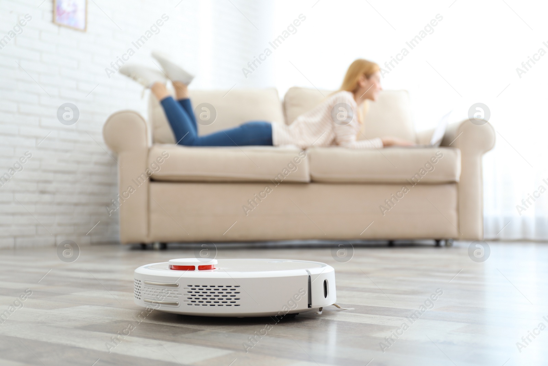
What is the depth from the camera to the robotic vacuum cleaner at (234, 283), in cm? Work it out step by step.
Edges: (133, 286), (336, 288)
Physical size across the line of sight ≈ 32.3 cm
Size in the image = √((336 − 133)² + (288 − 286)²) = 203 px
Focal length ≈ 500 px
Distance = focal length × physical size ÷ size in the image = 500 × 32.3 ÷ 203 = 79.6 cm
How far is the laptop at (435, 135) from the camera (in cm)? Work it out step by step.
Edges: (381, 139), (452, 110)
Physical size across the line of sight ≈ 43.5 cm
Size in the image = √((452 − 381)² + (139 − 110)²) = 77 px
Distance = focal length × physical size ÷ size in the image = 500 × 43.5 ÷ 77 = 282.5 cm
